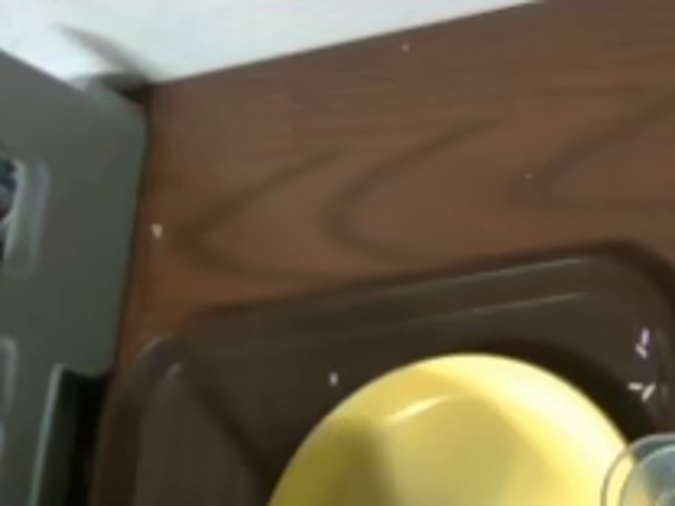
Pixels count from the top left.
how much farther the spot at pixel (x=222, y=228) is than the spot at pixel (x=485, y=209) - 9 cm
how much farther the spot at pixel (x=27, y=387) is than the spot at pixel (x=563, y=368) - 10 cm
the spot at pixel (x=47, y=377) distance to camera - 56 cm
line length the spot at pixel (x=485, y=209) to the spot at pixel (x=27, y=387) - 24 cm
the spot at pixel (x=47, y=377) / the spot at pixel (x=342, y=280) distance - 15 cm
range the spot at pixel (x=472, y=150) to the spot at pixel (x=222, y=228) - 15 cm
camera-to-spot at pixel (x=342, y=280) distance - 53 cm
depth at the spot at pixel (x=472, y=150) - 52 cm
